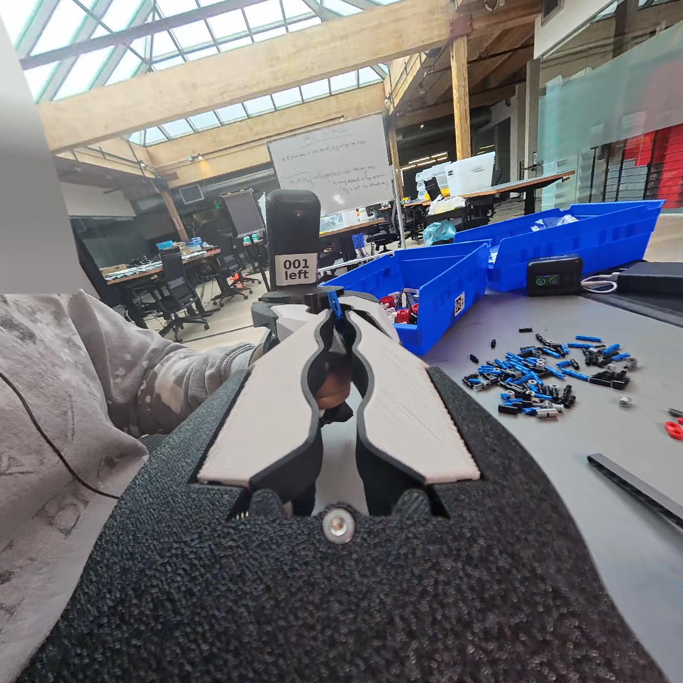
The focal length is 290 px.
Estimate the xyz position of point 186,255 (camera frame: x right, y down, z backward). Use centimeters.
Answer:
(-214.0, -118.4, -396.7)

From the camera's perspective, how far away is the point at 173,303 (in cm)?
342.4

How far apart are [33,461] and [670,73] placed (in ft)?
18.730

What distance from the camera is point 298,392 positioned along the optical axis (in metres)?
0.086

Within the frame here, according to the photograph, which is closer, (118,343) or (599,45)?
(118,343)

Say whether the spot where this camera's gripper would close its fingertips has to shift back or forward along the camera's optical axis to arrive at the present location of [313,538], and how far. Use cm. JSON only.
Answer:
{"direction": "back", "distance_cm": 10.3}

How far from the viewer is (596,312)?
408 mm

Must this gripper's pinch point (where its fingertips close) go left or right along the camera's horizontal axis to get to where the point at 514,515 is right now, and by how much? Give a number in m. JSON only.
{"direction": "right", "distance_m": 0.035}

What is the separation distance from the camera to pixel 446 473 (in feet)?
0.212

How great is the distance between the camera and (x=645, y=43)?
331.6cm

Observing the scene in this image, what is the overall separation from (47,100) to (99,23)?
1.889 metres

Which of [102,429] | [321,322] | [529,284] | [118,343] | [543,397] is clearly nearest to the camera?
[321,322]

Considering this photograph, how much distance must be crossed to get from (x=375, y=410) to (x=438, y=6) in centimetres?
662.1

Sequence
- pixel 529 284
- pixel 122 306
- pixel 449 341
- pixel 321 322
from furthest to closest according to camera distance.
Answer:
pixel 122 306 > pixel 529 284 > pixel 449 341 > pixel 321 322

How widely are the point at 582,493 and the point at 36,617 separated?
0.338 m

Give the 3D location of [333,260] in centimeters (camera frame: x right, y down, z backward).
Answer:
(-9.7, -101.9, -362.4)

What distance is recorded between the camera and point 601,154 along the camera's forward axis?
13.917 feet

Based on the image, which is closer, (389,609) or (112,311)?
(389,609)

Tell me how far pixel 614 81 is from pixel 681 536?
236.05 inches

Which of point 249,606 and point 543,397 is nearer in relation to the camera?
point 249,606

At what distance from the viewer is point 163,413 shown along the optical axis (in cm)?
35.1

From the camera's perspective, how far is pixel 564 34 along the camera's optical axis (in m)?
3.931

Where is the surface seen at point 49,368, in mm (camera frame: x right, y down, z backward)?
(-238, 22, -234)

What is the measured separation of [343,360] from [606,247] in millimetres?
593

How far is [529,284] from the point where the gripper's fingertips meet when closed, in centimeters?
48.6

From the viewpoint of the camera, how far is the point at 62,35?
388.8 centimetres

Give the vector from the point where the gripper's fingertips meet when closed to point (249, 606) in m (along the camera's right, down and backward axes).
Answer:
(-0.014, 0.054, 0.110)
